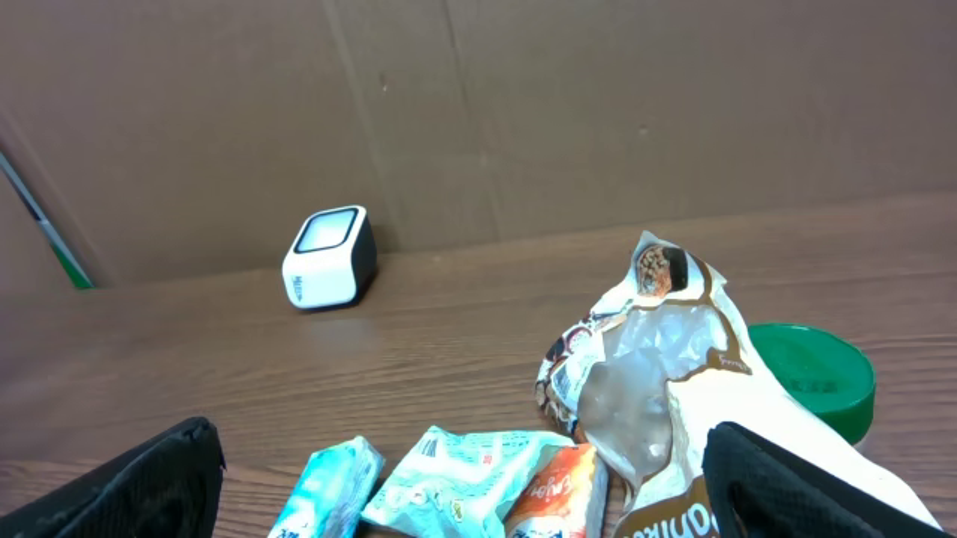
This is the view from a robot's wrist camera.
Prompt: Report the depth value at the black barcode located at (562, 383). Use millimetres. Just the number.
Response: 310

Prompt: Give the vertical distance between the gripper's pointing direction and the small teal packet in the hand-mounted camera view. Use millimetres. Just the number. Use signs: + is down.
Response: +165

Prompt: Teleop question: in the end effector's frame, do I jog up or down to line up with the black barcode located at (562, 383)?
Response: down

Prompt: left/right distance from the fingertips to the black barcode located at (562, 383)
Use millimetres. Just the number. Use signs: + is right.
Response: +55

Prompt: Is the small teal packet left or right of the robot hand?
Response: left

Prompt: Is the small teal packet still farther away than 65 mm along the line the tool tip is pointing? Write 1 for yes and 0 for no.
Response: 1

